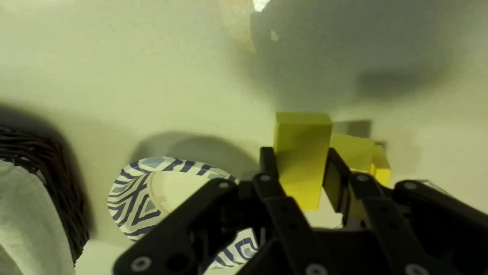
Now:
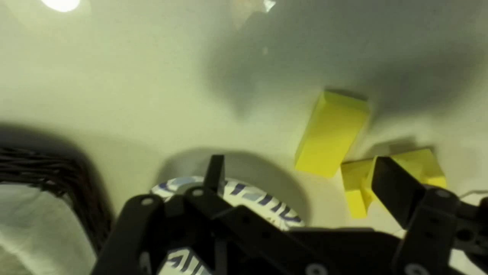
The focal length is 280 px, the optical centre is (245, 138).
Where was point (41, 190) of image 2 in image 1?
[14, 165]
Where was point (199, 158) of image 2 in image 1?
[172, 141]
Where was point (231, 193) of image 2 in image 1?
[198, 173]
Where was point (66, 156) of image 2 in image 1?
[42, 135]
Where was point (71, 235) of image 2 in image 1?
[42, 210]
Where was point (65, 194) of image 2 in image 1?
[39, 171]
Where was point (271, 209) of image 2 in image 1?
hidden
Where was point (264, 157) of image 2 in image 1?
[232, 143]
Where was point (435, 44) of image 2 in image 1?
[379, 45]
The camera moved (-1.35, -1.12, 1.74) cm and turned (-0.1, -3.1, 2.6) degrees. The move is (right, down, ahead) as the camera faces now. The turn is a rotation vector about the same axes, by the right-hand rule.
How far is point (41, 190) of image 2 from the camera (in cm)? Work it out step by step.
Same point in image 1: (14, 165)
Lens distortion: small
With the camera's turn undone = (14, 165) rotated by (0.1, 3.1, -2.6) degrees = (40, 173)
Disparity in y = 173 - 190 = -17 px
Pixels from centre = 173 - 138 = 35 px
Depth = (focal length * move down - pixels from centre * move ahead) / disparity = (280 * (-1.12) - 35 * 1.74) / (-17) = (-313.6 - 60.9) / (-17) = -374.5 / (-17) = 22.0 cm
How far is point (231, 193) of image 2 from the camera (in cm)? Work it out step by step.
Same point in image 1: (198, 173)
Lens distortion: small
With the camera's turn undone = (198, 173) rotated by (0.1, 3.1, -2.6) degrees = (215, 174)
Disparity in y = 174 - 193 = -19 px
Pixels from centre = 174 - 138 = 36 px
Depth = (focal length * move down - pixels from centre * move ahead) / disparity = (280 * (-1.12) - 36 * 1.74) / (-19) = (-313.6 - 62.64) / (-19) = -376.24 / (-19) = 19.8 cm
